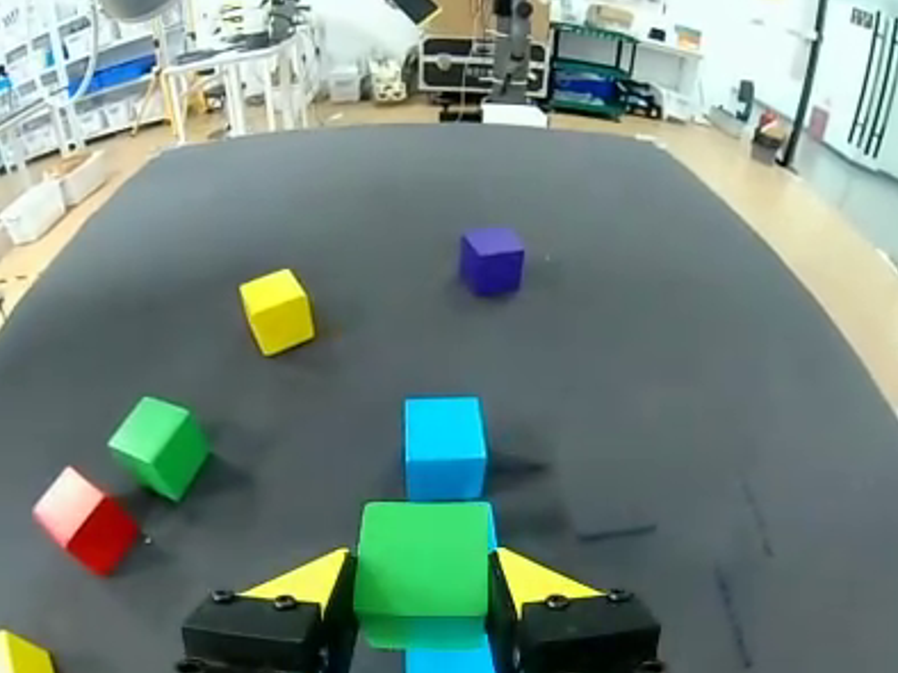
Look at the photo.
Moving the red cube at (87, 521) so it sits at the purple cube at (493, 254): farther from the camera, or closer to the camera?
farther
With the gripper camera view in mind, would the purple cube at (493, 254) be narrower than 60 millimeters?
Yes.
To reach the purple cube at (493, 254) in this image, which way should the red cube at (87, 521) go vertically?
up
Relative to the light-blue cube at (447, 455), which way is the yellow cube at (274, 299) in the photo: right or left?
left
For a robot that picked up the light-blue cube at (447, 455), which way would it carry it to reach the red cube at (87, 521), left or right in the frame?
left
